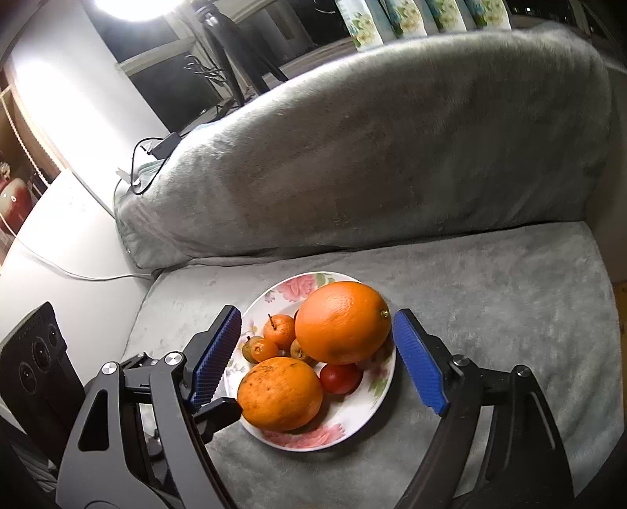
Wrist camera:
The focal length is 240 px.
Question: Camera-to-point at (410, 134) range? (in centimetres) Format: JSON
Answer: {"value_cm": 16.9}

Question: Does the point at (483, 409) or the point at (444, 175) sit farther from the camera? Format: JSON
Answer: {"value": "point at (444, 175)"}

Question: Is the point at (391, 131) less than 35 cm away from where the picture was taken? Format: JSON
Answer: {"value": true}

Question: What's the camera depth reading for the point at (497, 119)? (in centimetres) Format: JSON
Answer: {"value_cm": 12.9}

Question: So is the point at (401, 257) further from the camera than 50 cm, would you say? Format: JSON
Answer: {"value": false}

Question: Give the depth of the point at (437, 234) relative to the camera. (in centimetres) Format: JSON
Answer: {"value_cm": 24.4}

